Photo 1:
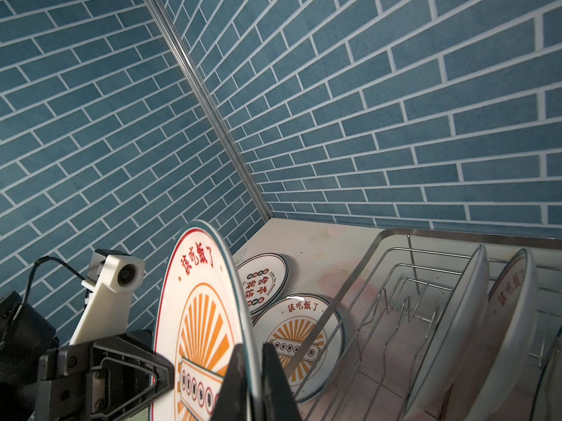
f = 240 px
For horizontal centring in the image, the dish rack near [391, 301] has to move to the left.
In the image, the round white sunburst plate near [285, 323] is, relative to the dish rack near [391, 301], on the left.
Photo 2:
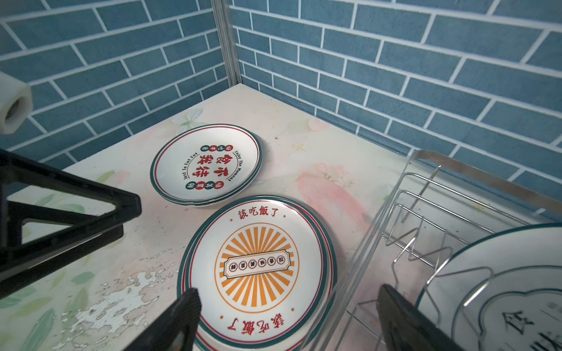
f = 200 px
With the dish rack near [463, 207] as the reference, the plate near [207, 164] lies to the left in the picture.
